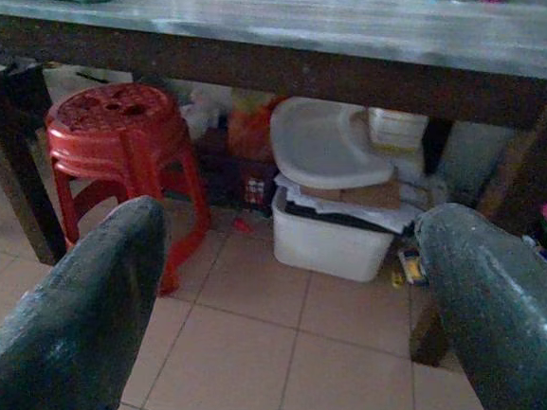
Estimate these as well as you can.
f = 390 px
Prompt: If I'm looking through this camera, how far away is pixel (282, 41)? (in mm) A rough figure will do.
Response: 485 millimetres

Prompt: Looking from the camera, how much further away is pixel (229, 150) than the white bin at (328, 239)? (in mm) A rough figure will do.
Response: 208 millimetres

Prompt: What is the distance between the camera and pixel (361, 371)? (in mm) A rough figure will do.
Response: 890 millimetres

